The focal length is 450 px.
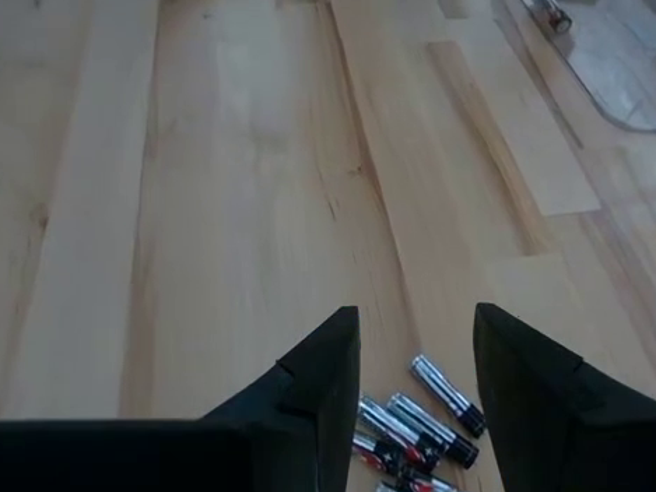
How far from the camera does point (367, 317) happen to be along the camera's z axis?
22.6cm

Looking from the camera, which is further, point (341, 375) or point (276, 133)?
point (276, 133)

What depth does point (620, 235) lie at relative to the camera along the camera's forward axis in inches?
10.03

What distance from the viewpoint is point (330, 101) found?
1.026 feet

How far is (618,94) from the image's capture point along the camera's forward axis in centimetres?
32.2

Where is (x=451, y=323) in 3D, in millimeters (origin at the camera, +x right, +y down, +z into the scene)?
(62, 39, 225)

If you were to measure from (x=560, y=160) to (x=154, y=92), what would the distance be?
0.27 m

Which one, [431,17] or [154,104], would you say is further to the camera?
[431,17]

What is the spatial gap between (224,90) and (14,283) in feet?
0.56

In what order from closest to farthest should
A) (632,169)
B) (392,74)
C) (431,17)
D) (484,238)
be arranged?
(484,238)
(632,169)
(392,74)
(431,17)

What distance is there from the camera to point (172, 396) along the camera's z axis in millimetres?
206

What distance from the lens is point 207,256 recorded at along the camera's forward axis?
0.24 m

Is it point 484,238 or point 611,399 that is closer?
point 611,399

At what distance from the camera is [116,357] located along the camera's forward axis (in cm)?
21.6

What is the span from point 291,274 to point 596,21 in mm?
352

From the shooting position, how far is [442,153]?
0.29m

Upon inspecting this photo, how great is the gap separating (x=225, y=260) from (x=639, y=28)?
0.40 meters

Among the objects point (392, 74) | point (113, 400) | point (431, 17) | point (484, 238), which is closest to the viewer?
point (113, 400)

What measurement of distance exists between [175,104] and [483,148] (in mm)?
205

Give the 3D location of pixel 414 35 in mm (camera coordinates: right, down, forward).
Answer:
(69, -167, 357)

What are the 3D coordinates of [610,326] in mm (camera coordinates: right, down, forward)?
(146, 42, 224)

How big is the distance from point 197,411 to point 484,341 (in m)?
0.15

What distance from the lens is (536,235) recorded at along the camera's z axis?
254 millimetres
